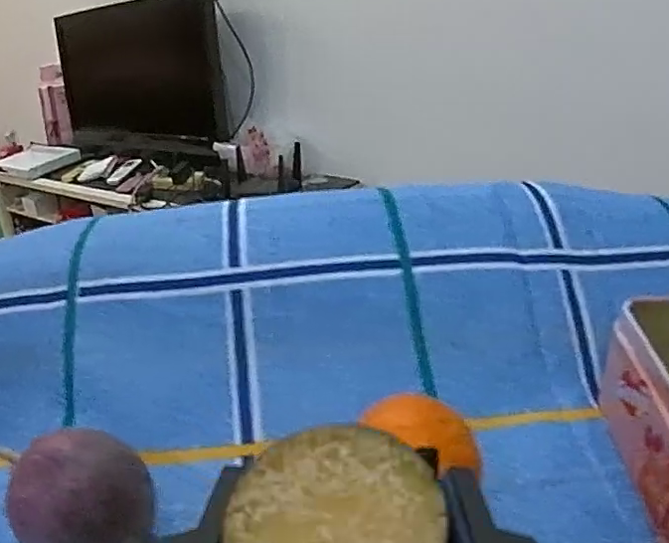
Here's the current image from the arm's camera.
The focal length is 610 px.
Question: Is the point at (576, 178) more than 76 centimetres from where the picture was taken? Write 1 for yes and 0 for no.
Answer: 1

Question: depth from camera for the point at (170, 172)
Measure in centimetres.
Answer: In camera coordinates, the point at (170, 172) has a depth of 165.6 centimetres.

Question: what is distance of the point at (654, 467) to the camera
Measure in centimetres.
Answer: The point at (654, 467) appears at a camera distance of 19.0 centimetres.

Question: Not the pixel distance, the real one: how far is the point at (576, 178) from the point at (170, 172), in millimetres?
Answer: The point at (576, 178) and the point at (170, 172) sit about 1069 millimetres from each other.

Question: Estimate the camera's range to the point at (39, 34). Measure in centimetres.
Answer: The estimated depth of the point at (39, 34) from the camera is 225.9 centimetres.

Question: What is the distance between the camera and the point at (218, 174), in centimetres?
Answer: The estimated depth of the point at (218, 174) from the camera is 156.4 centimetres.

